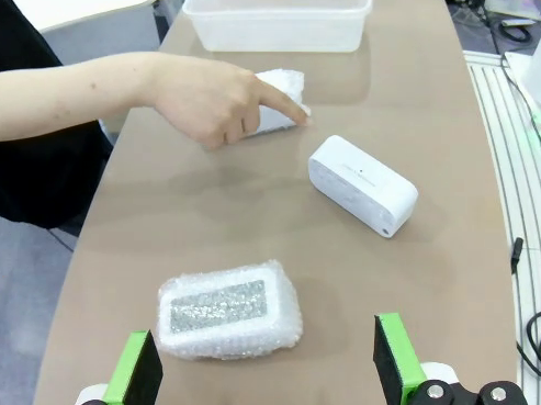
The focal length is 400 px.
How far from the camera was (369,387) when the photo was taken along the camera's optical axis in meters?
0.40

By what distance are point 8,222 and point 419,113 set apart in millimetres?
1998

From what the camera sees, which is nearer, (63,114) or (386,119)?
(63,114)

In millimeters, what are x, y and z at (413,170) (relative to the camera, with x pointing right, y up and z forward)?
(201, 46, 537)

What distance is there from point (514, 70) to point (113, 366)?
39.43 inches

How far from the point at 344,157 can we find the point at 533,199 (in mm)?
438

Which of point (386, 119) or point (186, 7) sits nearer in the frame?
point (386, 119)

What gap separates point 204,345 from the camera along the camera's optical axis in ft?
1.26

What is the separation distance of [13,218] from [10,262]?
1.32 meters

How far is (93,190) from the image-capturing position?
0.75 meters

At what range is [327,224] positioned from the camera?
19.98 inches

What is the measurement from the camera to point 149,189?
1.865 feet

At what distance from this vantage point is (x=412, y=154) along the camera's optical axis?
55.1 cm

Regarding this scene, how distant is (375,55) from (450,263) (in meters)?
0.40

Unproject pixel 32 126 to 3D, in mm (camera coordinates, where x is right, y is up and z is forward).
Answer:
(-268, 88, 390)

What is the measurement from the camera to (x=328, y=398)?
1.296 ft

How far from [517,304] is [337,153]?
15.40 inches

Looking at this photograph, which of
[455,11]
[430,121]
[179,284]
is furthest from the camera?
[455,11]

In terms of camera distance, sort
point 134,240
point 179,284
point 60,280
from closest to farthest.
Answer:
point 179,284, point 134,240, point 60,280

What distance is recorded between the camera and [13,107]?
37.3cm

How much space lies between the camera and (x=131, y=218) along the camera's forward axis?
546 millimetres

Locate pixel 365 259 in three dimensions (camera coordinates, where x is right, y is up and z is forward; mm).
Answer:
(117, -69, 477)
